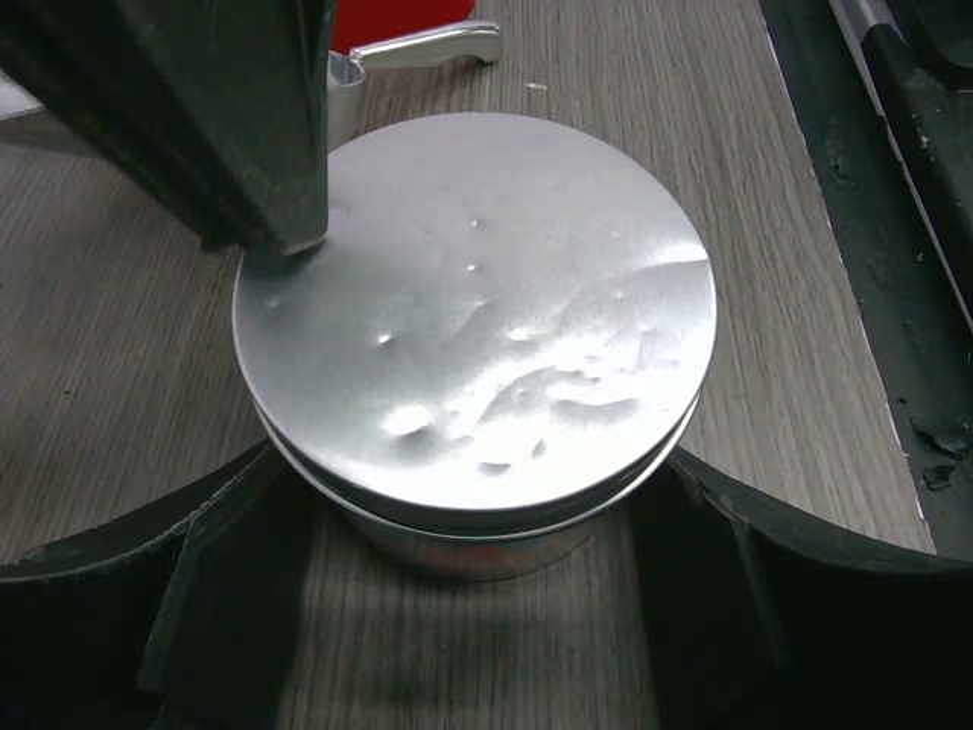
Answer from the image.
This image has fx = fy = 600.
1. is the lid over 40 millimeters wide
Yes
2. How far is the lid from me, looking through this camera? In mm, please.
Approximately 95 millimeters
